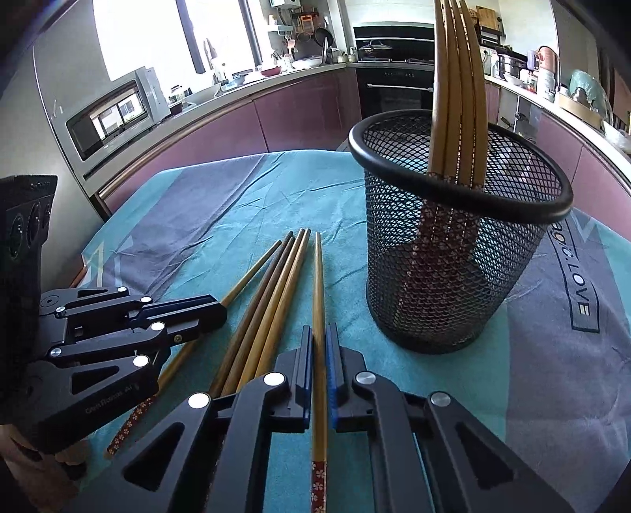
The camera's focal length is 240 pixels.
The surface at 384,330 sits 12.7 cm from the camera.
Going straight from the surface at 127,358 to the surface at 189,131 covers 77.2 cm.
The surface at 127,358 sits 7.7 cm from the camera.
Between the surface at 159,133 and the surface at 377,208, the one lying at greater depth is the surface at 159,133.
